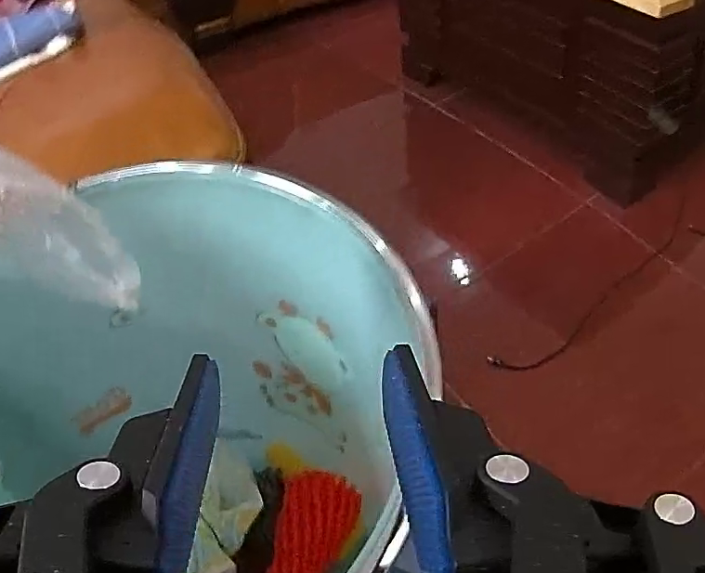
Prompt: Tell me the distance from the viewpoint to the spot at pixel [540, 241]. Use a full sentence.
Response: Seen from the camera, the spot at pixel [540, 241] lies at a depth of 1046 mm.

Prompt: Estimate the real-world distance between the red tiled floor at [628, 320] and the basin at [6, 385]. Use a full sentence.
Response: From the red tiled floor at [628, 320] to the basin at [6, 385] it is 916 mm.

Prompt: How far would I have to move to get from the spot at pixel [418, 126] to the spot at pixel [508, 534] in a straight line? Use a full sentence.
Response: The segment joining the spot at pixel [418, 126] and the spot at pixel [508, 534] has a length of 1337 mm.

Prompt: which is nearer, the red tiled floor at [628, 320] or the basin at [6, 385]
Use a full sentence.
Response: Of the basin at [6, 385] and the red tiled floor at [628, 320], the one nearer the lens is the basin.

